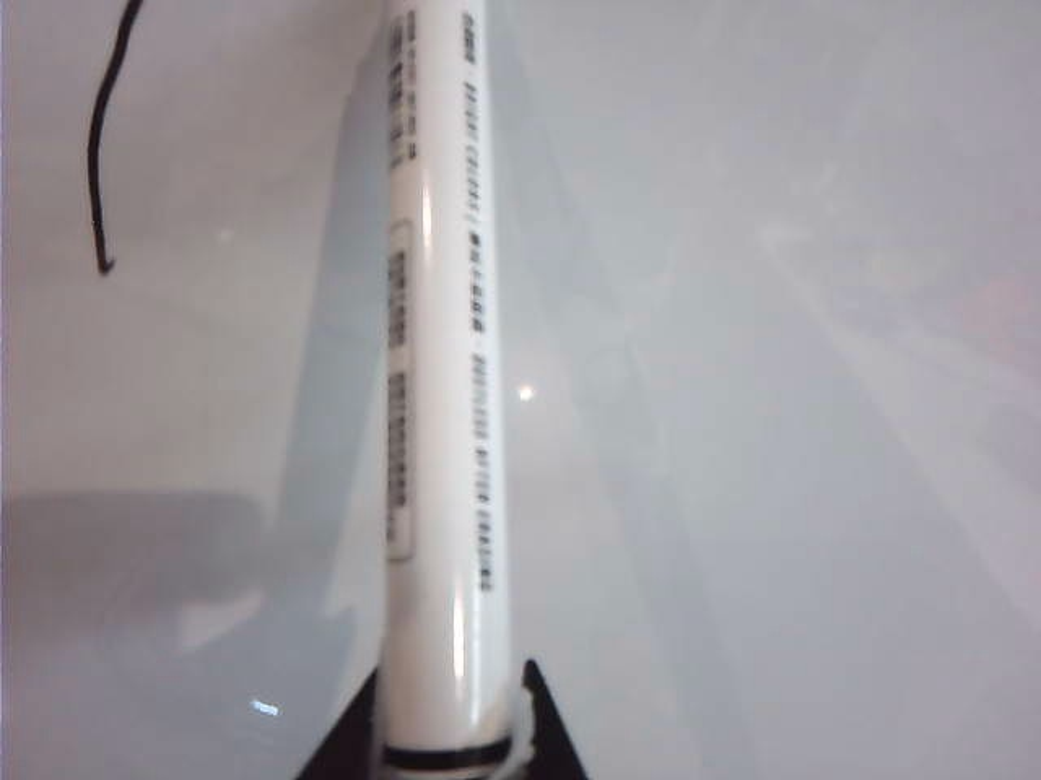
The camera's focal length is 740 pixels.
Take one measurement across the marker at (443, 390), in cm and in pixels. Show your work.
Physical size ≈ 1.5 cm
Edges: (387, 390), (500, 390)
Size in pixels = 500 - 387 = 113 px
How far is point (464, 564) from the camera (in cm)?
9.0
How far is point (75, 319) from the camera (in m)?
0.163
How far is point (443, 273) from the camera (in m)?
0.100
